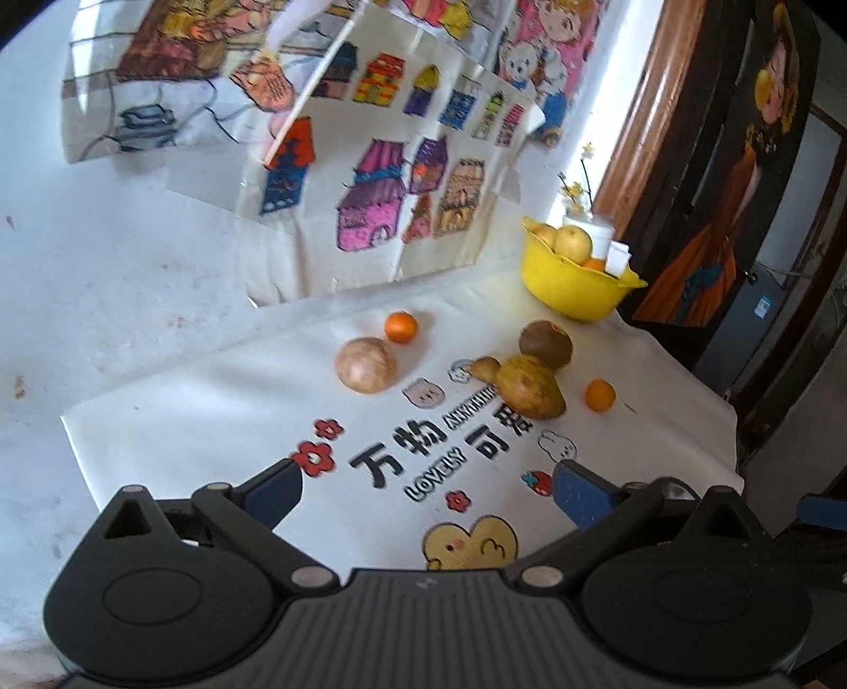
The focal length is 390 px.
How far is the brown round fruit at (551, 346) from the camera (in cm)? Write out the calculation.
Real span: about 6.4 cm
Edge pixels: (522, 329), (571, 357)
Span in pixels = sqrt((571 - 522)^2 + (357 - 329)^2) = 56 px
Depth = focal length * real span / span in pixels = 390 * 6.4 / 56 = 44.6 cm
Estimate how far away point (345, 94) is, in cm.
24.3
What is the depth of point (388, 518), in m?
0.242
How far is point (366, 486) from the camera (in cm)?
25.7
